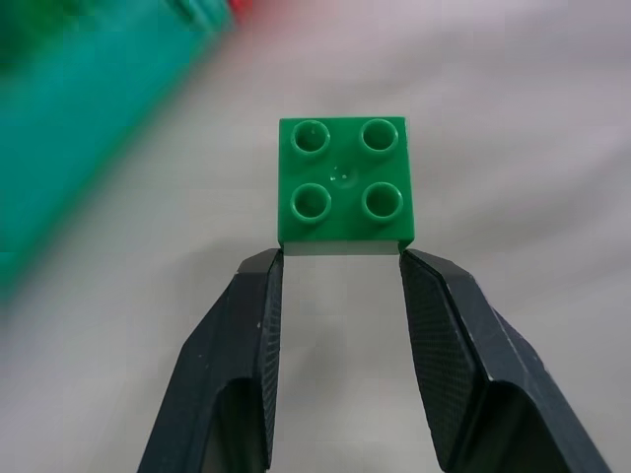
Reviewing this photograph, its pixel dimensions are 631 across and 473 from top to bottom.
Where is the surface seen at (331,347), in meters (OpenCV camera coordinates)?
(0.004, 0.026, 0.090)

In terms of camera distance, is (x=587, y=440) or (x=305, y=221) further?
(x=305, y=221)

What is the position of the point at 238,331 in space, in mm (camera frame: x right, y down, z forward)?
(-13, 16, 66)

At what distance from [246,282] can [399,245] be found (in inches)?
1.54

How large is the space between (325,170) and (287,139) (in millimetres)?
13

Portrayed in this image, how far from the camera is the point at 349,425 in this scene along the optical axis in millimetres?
75

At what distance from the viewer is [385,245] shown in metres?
0.10

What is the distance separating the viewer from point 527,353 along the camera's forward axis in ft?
0.20

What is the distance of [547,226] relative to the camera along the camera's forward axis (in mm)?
130

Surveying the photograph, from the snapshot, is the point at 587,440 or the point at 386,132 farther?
the point at 386,132

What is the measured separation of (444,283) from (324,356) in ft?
0.11

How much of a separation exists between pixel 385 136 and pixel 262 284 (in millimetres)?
51

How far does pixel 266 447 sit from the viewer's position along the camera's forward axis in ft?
0.22

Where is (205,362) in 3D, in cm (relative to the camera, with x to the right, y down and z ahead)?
(-1.8, 2.0, 6.3)

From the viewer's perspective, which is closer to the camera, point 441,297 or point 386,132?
point 441,297

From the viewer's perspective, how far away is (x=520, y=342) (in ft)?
0.21

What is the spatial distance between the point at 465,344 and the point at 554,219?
92 mm

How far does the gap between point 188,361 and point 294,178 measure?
1.99 inches

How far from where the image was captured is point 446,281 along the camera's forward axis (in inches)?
2.92

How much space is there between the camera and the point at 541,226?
13.0 centimetres

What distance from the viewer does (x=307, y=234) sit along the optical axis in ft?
0.30
